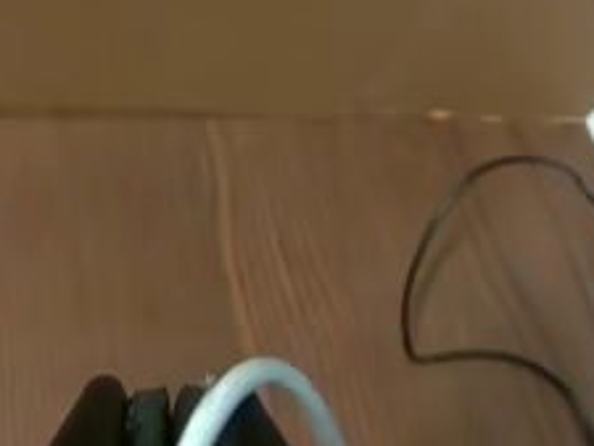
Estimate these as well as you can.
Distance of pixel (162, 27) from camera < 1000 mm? yes
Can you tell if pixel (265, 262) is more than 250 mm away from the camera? yes
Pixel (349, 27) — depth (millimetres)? 581 mm from the camera.
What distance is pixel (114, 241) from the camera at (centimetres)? Roughly 55.6 cm from the viewpoint.
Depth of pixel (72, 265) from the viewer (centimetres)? I'd say 53.8 cm.
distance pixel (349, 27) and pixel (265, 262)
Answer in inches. 6.7 in or so.
